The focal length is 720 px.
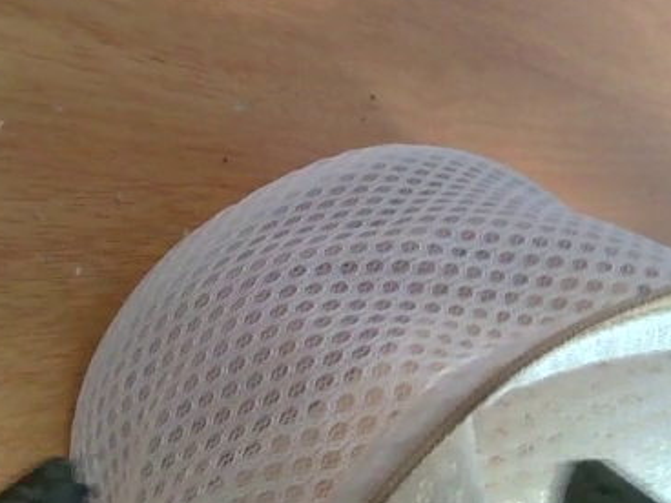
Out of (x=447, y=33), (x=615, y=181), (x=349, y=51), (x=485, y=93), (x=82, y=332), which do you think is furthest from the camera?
(x=615, y=181)

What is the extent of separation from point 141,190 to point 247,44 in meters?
0.051

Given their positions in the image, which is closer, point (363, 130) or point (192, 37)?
point (192, 37)

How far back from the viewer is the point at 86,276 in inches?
6.54

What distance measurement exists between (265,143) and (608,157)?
0.249 m

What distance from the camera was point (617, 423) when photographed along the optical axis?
0.135 metres

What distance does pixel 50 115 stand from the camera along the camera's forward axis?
0.155 m

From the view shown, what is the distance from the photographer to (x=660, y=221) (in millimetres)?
465

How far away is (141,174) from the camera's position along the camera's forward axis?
174 mm

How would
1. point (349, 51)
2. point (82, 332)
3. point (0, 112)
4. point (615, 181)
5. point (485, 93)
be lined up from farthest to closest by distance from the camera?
point (615, 181)
point (485, 93)
point (349, 51)
point (82, 332)
point (0, 112)

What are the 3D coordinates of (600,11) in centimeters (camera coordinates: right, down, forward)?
(13.3, -12.1, 35.9)

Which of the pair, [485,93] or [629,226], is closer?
[485,93]

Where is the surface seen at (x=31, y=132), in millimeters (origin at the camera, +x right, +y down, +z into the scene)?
(-66, -26, 152)

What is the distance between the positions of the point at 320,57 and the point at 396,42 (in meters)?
0.038

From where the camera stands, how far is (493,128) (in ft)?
0.968

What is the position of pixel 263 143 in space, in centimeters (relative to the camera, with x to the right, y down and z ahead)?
(-2.0, -3.1, 20.2)

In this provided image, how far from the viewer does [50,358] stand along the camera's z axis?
0.162m

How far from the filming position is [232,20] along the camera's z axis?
0.189 metres

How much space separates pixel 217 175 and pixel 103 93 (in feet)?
0.128

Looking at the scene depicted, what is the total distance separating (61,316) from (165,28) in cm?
7.4

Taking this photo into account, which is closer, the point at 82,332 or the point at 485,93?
the point at 82,332

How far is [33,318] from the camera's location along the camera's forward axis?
0.517 feet

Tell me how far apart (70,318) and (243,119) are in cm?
7.1
